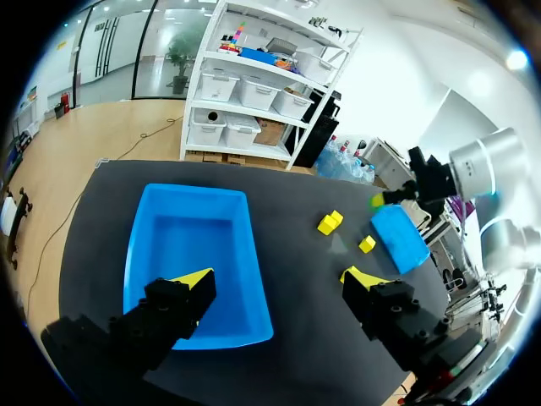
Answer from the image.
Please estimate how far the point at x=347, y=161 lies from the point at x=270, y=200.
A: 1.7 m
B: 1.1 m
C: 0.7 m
A
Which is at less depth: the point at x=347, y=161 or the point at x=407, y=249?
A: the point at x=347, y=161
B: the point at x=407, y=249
B
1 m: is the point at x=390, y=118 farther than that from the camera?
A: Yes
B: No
A
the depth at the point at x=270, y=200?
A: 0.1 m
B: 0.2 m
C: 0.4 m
C
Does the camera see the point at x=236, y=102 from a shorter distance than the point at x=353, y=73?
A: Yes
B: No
A
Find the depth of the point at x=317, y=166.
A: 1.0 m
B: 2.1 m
B
